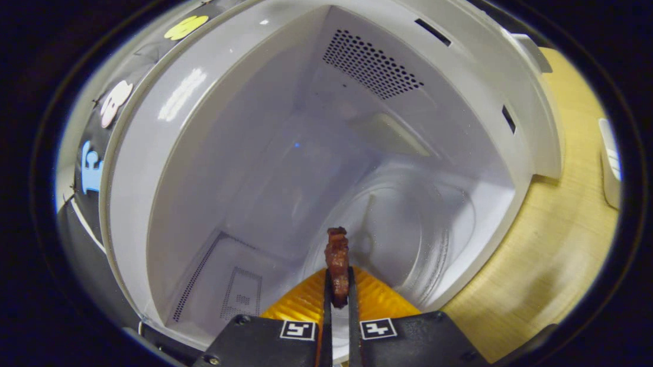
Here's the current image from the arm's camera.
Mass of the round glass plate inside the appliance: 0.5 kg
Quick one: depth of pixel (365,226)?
24.6 cm

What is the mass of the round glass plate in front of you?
0.5 kg

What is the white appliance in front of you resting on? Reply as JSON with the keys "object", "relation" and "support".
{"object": "white appliance", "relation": "on", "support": "light wooden surface"}

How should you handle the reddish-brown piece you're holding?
Keep a gentle but steady grip so that it is neither crushed nor dropped.

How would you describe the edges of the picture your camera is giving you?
Dark, with a curved fisheye border

